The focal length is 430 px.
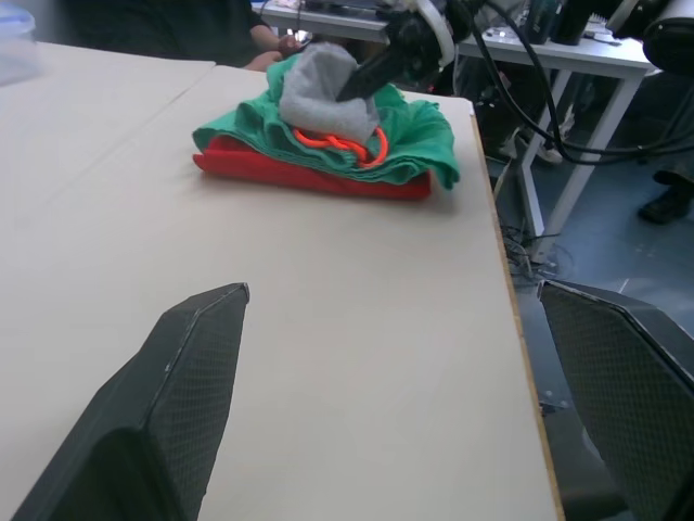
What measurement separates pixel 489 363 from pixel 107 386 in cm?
23.6

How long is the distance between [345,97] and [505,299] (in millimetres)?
250

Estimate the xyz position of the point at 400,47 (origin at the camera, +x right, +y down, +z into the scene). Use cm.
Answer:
(5.0, -19.2, 38.3)

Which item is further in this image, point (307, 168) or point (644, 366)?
point (307, 168)

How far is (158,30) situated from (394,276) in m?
0.84

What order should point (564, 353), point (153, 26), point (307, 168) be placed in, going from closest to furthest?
point (564, 353) < point (307, 168) < point (153, 26)

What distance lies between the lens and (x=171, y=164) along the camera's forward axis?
0.39 m

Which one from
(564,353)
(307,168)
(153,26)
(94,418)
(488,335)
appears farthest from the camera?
(153,26)

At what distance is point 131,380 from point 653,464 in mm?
79

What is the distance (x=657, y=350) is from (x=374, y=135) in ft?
1.23

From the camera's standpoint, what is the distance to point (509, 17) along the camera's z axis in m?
0.38

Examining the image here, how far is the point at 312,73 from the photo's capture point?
39.9cm

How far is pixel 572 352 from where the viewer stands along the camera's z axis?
87 mm

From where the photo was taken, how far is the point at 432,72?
398mm

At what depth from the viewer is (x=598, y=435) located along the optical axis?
7.8cm

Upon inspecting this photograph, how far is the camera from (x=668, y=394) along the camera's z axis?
0.06 meters

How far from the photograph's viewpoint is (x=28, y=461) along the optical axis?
0.609 feet

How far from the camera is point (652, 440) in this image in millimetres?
64

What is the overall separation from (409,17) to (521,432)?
341 millimetres

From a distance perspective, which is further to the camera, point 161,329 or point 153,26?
point 153,26

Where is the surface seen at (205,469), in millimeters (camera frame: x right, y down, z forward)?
(-24, 36, 72)

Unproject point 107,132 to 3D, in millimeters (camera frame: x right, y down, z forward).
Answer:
(-240, -128, 428)
